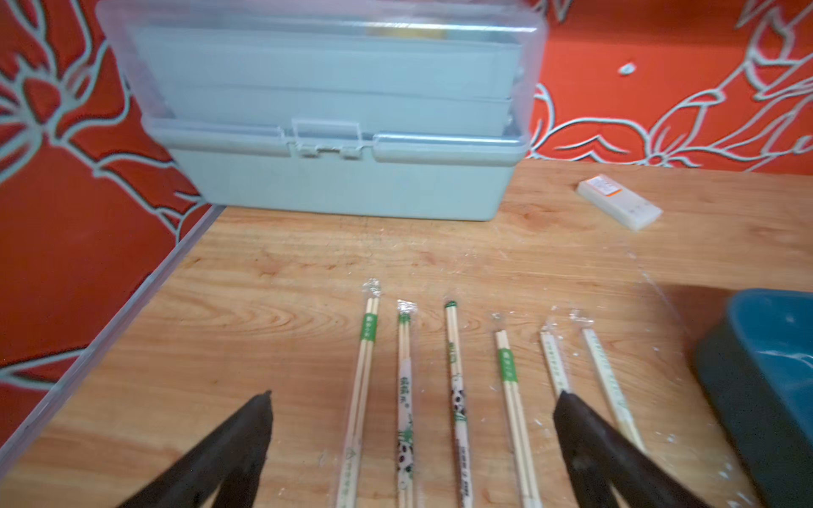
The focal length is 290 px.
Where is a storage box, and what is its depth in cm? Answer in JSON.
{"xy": [357, 106], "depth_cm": 29.4}
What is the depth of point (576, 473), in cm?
7.9
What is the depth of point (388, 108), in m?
0.293
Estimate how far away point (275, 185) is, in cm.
35.0
